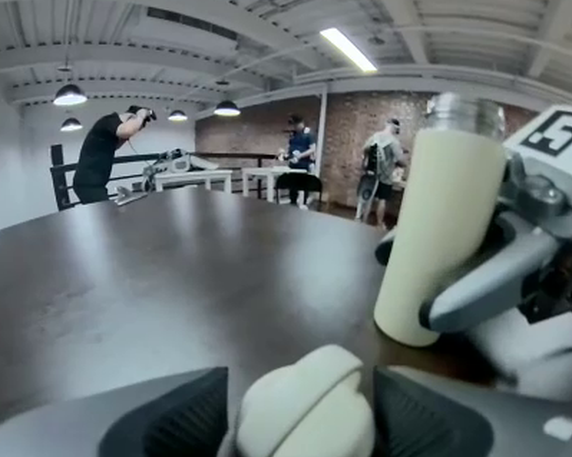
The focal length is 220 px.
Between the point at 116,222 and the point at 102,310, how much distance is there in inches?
14.22

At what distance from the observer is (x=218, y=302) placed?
0.613 feet

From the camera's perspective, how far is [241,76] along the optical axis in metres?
4.331

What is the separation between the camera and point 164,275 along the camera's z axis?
0.228m

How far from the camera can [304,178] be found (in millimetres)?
2031

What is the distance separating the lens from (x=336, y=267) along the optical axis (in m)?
0.265

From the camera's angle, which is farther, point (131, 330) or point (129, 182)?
point (129, 182)

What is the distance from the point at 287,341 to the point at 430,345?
11.7 cm

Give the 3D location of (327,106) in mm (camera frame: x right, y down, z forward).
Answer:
(817, -2533, 4238)

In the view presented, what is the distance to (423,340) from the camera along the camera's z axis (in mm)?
130

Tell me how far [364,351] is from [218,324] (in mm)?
117

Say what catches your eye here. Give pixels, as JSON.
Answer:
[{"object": "cream lid", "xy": [304, 421]}]

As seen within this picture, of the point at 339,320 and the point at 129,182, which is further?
the point at 129,182

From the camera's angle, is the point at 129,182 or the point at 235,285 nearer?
the point at 235,285

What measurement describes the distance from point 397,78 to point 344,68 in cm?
94.9

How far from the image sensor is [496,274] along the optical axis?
7.7 centimetres

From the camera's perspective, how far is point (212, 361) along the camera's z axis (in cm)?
12.3

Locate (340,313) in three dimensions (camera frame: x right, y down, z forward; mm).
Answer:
(49, 75, 179)
